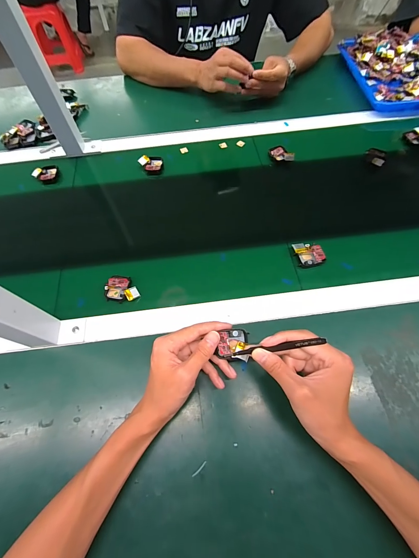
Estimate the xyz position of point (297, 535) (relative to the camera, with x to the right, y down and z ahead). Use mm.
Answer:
(96, 286, 277)

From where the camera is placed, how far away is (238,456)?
1.027 ft

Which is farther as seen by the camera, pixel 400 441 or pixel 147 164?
pixel 147 164

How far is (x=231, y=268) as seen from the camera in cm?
43.9

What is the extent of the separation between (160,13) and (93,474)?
99.9cm

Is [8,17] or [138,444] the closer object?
[138,444]

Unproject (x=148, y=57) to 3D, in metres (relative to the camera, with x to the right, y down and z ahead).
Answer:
(-0.158, -0.569, 0.647)

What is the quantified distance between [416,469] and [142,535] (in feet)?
1.101

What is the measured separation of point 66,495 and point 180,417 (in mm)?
142

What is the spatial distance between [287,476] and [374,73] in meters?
0.941

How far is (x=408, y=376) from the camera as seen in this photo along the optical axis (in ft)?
1.166

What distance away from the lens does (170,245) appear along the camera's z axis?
2.998 ft

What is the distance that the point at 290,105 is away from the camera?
26.18 inches

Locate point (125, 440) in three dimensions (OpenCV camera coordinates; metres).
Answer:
(-0.094, 0.179, 0.270)

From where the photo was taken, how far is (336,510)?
0.947 ft

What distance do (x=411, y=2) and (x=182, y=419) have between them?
1.304m

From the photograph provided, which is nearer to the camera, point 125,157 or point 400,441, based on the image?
point 400,441

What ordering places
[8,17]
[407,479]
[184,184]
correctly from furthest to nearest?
[184,184] > [8,17] > [407,479]

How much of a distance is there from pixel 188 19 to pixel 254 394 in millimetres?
944

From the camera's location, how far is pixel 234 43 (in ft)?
2.449

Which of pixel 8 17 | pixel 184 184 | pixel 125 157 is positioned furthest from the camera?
pixel 184 184

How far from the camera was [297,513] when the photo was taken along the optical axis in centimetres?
28.7

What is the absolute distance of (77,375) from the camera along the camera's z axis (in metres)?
0.351
